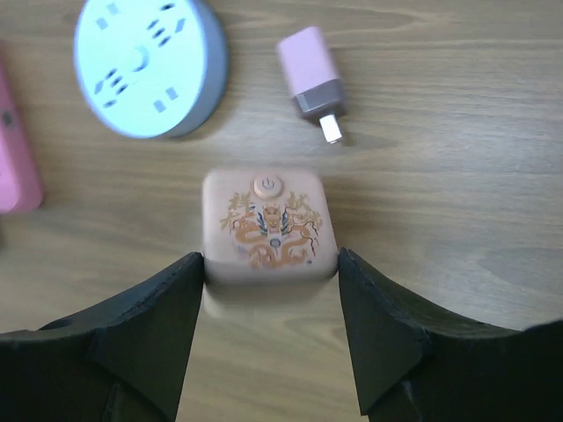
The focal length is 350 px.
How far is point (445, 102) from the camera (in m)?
0.208
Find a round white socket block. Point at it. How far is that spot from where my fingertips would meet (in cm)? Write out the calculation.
Where the fingertips would meet: pixel (270, 258), depth ≈ 14.9 cm
Round white socket block: pixel (151, 57), depth ≈ 21.9 cm
Ahead = object depth − fingertip depth = 21.9 − 14.9 = 7.0 cm
Right of the fingertips ≈ -7.8 cm
Down from the fingertips ≈ -11.9 cm
Distance = √(ahead² + right² + down²) = √(7.0² + (-7.8)² + (-11.9)²) = 15.9 cm
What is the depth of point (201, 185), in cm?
25.9
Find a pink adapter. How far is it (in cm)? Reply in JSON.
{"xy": [20, 184], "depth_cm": 27.4}
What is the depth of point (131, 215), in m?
0.279
